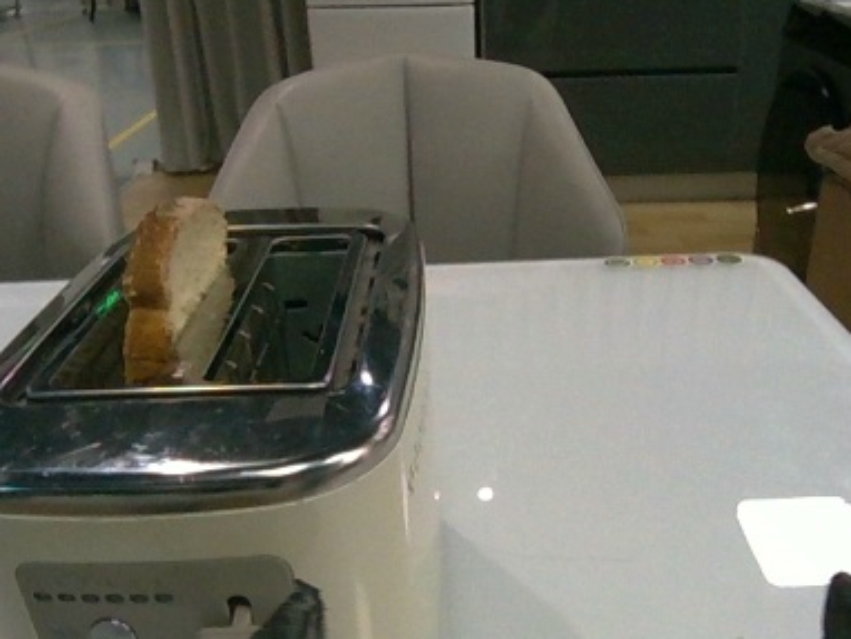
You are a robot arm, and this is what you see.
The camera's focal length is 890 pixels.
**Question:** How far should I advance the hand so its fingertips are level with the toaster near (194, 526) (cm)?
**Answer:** 12.5

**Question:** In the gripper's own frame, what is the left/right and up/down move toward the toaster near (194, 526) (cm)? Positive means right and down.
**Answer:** -8.5, 8.8

